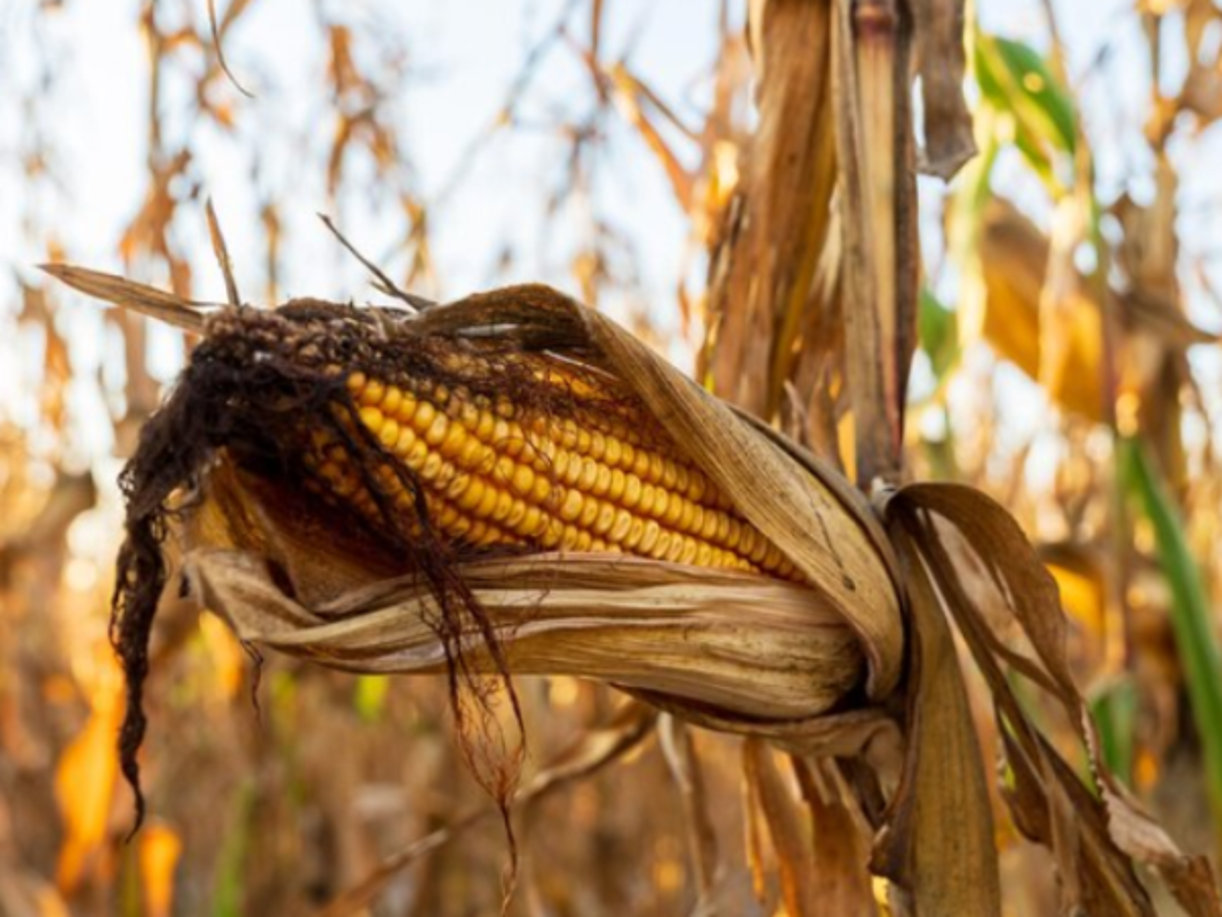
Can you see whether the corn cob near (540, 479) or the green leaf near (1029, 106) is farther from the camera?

green leaf

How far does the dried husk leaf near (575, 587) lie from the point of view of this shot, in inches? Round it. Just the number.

23

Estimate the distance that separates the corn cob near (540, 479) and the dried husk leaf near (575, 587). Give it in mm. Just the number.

35

